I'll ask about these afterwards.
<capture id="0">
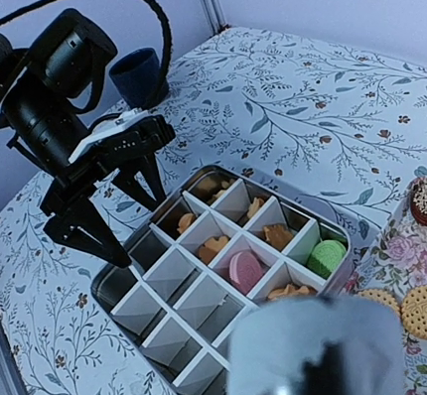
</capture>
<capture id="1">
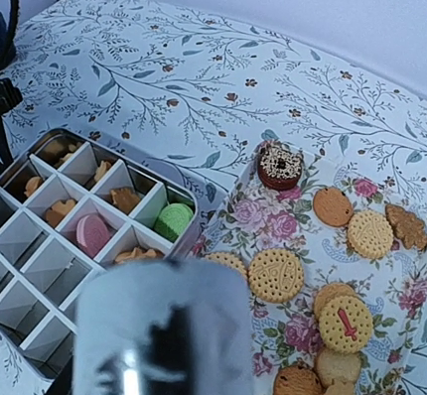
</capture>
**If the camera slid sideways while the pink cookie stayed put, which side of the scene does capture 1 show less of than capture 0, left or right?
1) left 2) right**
1)

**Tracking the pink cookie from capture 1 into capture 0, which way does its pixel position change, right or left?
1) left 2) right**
2)

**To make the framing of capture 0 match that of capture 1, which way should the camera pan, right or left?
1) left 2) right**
2)

